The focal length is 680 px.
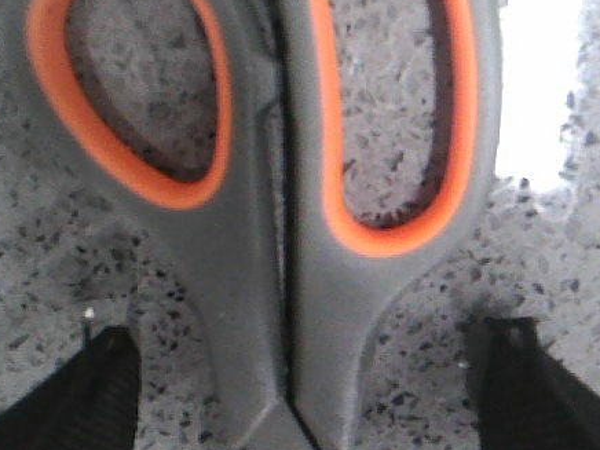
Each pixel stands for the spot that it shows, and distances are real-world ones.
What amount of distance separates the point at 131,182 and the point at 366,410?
2.42 inches

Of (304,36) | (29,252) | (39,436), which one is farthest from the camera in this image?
(29,252)

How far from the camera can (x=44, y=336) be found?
0.13 m

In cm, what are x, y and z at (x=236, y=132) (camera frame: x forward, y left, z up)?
(11.0, 1.0, 1.5)

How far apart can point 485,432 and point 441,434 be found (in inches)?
0.59

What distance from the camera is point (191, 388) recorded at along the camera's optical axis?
133 millimetres

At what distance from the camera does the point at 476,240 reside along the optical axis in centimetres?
12.1

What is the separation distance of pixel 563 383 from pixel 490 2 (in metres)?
0.06

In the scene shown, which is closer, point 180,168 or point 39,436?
point 39,436

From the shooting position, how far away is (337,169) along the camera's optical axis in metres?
0.11

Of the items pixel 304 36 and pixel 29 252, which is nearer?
pixel 304 36

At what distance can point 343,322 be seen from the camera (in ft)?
0.38

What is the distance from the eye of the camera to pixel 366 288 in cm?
11.4

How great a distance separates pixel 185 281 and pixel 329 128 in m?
0.04

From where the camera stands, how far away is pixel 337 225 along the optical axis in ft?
0.37

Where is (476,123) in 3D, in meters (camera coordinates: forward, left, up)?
(0.108, -0.028, 0.016)

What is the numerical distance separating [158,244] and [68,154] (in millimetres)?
21

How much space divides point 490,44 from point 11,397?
11.0 cm

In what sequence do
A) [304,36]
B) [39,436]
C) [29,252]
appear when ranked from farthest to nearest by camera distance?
[29,252] > [304,36] > [39,436]

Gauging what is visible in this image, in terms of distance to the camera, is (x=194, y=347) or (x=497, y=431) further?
(x=194, y=347)

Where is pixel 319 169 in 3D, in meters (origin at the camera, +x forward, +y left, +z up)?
(0.110, -0.003, 0.009)

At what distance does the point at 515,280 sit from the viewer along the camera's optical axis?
12.2 centimetres

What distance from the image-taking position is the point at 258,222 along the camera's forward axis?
11.4 cm
